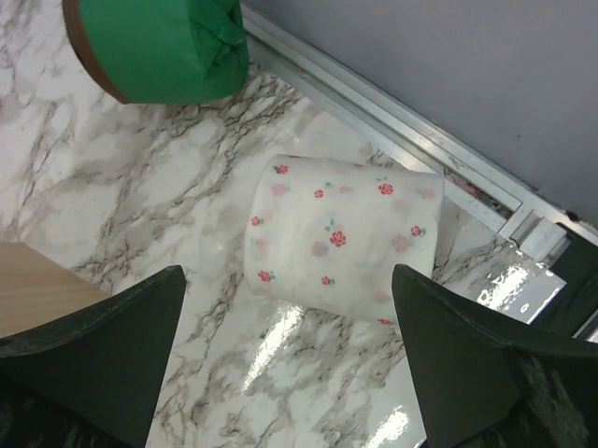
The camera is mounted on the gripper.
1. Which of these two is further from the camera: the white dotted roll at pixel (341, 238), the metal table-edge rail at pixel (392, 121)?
The metal table-edge rail.
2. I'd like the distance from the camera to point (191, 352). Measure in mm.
Around 348 millimeters.
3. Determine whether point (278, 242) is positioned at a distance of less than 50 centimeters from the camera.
Yes.
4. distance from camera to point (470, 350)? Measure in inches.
Around 3.2 inches.
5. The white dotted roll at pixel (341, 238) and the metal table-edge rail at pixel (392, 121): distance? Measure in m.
Around 0.169 meters.
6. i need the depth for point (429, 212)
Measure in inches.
Around 8.2 inches.
